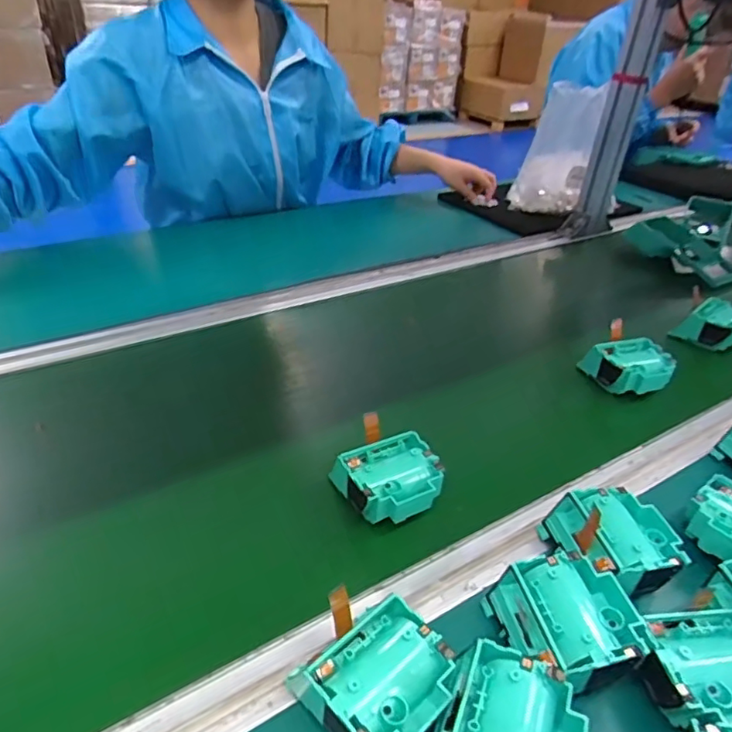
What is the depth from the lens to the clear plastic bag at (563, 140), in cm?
104.5
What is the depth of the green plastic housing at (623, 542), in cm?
41.4
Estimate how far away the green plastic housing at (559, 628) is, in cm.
35.6
